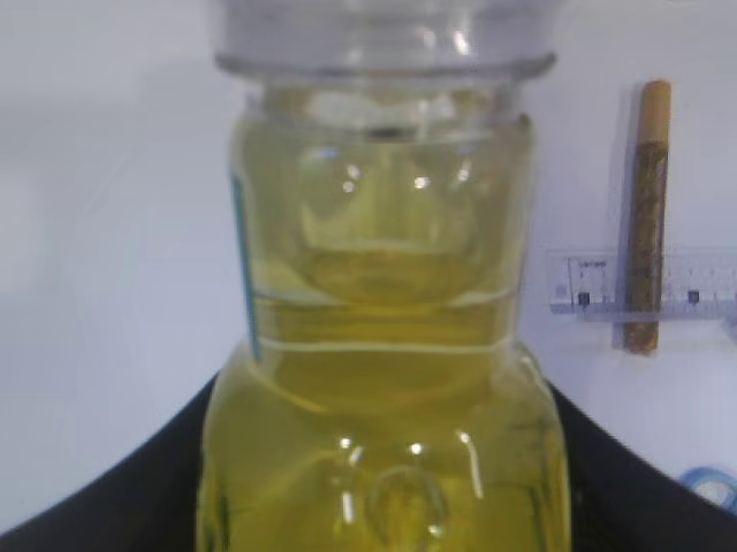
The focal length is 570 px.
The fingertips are 0.135 m off the tabletop.
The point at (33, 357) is 0.000 m above the tabletop.
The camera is 0.259 m above the tabletop.
